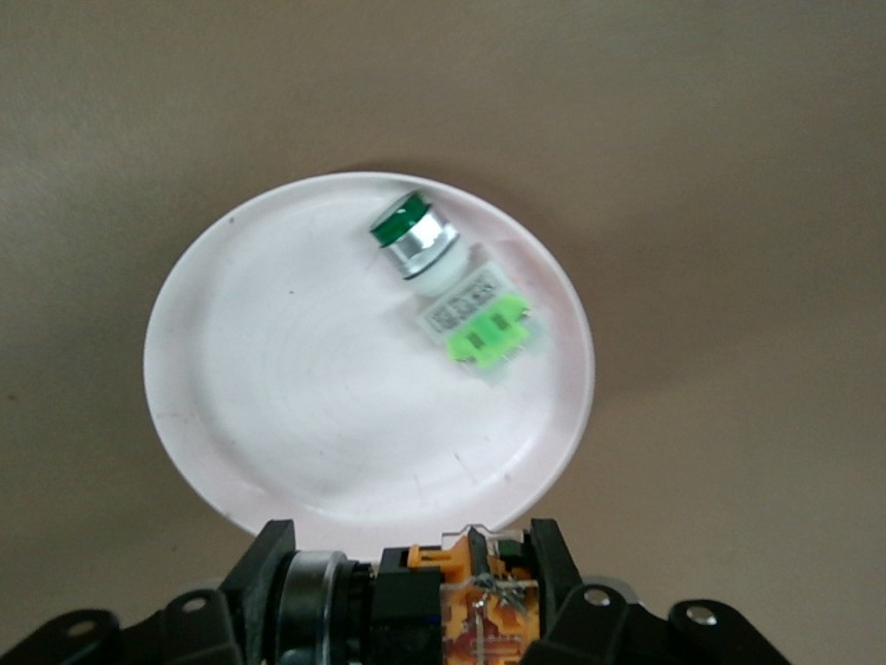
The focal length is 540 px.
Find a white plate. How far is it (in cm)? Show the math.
Location: (306, 402)
Endpoints: (153, 416), (581, 308)
Span in pixels = √((581 − 153)² + (416 − 308)²) = 441 px
Physical span ≈ 18.3 cm
Distance from the camera = focal length × physical span ÷ span in pixels = 540 × 18.3 ÷ 441 = 22.4 cm
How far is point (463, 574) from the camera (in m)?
0.131
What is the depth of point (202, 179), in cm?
20.3
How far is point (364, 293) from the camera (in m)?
0.225
